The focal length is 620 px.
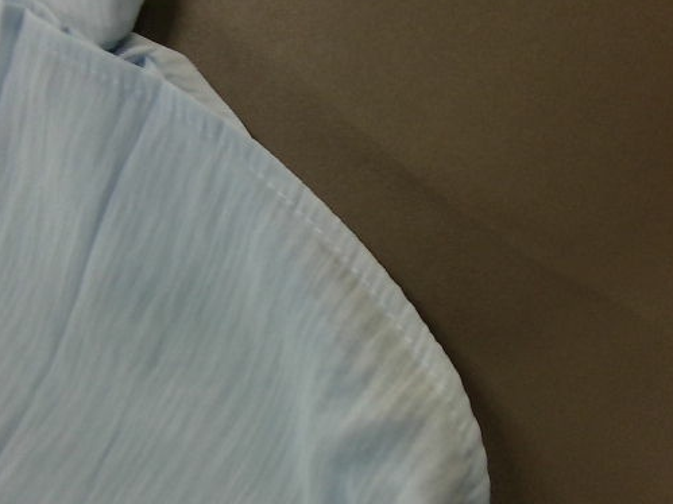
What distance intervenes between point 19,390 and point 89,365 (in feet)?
0.085

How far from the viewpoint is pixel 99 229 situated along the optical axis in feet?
0.623

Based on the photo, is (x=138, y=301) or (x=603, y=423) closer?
(x=603, y=423)

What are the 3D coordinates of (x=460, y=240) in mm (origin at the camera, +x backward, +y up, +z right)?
(-174, 3, 34)

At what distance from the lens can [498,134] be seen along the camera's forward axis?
6.81 inches

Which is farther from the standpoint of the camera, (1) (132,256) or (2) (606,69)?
(1) (132,256)

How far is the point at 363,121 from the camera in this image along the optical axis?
0.180m

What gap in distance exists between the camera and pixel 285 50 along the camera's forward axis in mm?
185

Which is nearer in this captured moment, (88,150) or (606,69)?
(606,69)

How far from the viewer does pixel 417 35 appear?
0.178 metres

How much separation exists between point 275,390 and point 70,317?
0.230 ft

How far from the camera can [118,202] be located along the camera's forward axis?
189 mm

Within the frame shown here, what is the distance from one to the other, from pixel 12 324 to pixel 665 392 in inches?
7.56

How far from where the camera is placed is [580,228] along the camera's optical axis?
168 mm

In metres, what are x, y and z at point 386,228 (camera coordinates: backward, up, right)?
(-0.178, 0.007, 0.014)

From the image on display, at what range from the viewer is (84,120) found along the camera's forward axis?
0.190 metres

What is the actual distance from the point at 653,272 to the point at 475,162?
0.054 meters

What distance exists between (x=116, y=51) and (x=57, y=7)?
2.4cm

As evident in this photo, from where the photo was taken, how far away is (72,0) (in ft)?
0.611

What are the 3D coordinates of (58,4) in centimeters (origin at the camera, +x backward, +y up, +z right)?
(-18.8, 7.5, -8.4)

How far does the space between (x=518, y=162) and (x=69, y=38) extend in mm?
136
